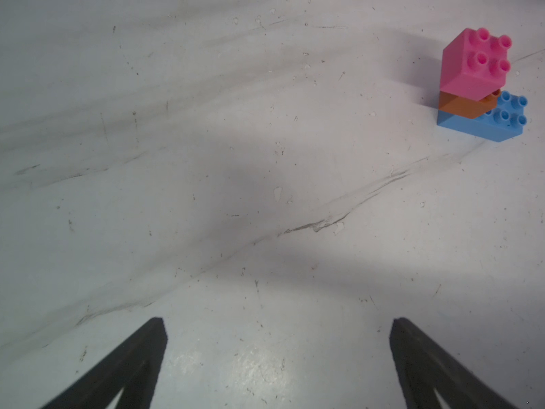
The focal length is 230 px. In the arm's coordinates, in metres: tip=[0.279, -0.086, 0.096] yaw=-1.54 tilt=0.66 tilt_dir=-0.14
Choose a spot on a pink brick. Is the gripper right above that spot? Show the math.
Pink brick: pixel (472, 63)
Going straight down, the gripper lands at: (268, 293)
Offset right in the image: about 0.124 m
Offset up in the image: about 0.138 m
Image right, in the arm's axes = (cos(yaw), sin(yaw)) = (cos(-1.54), sin(-1.54)) = (0.031, -1.000)
Image up, in the arm's axes = (-sin(yaw), cos(yaw)) = (1.000, 0.031)
Move = offset right * image right + offset up * image up = 0.124 * (0.031, -1.000) + 0.138 * (1.000, 0.031) = (0.142, -0.120) m
Target = tip + move = (0.279, -0.086) + (0.142, -0.120) = (0.421, -0.206) m
Distance to move = sqrt(0.142^2 + (-0.120)^2) = 0.186 m
Lined up (within 0.02 m)? 0.186 >= 0.02, so no
